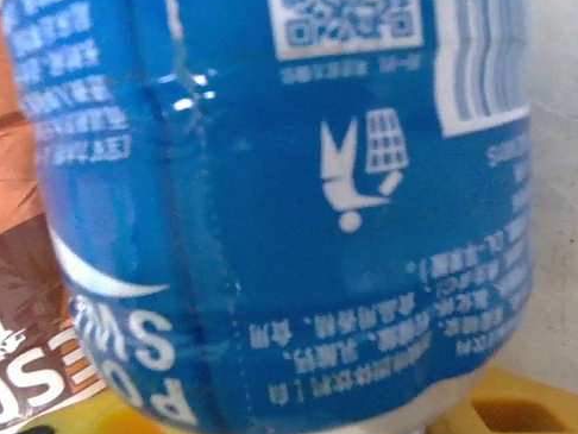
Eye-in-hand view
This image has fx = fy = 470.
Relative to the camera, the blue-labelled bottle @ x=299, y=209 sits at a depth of 45 millimeters.
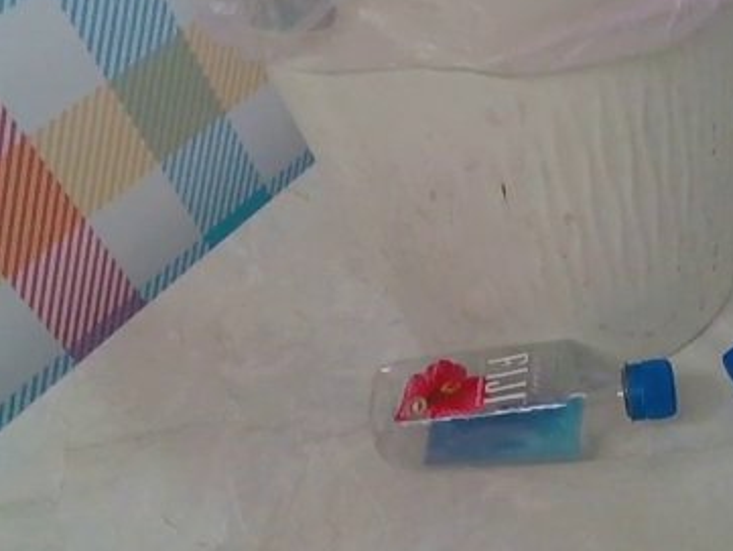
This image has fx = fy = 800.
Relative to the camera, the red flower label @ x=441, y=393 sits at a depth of 424 millimeters.
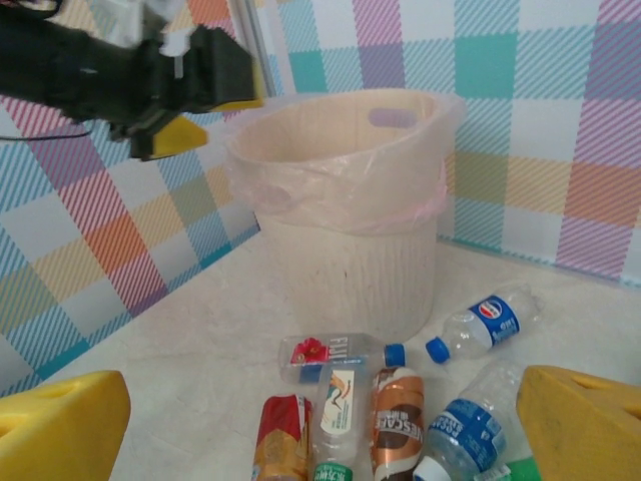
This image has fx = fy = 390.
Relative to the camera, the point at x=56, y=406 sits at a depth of 72 millimeters.
